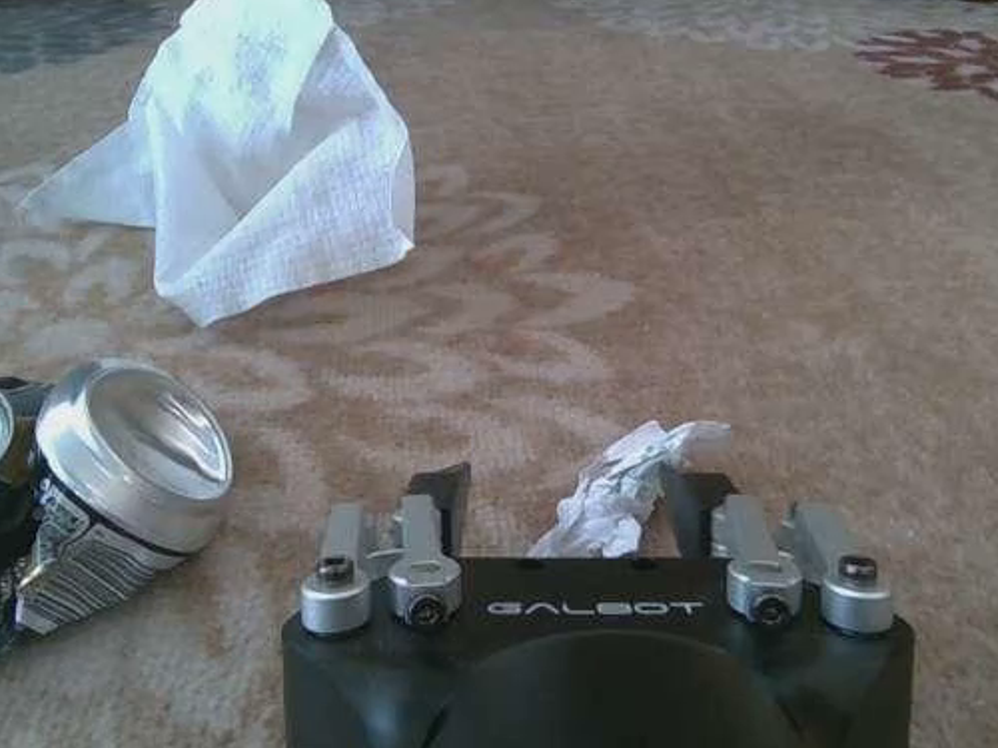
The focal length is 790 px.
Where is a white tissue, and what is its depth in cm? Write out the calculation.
Position in the image: (262, 146)
Endpoints: (161, 294), (356, 51)
Apparent span = √((356 − 161)² + (294 − 51)²) = 312 px
Actual span ≈ 12.7 cm
Depth = focal length × actual span / apparent span = 790 × 12.7 / 312 = 32.2 cm
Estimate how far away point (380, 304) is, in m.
0.334
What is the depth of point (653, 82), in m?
0.591
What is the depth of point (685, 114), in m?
0.529
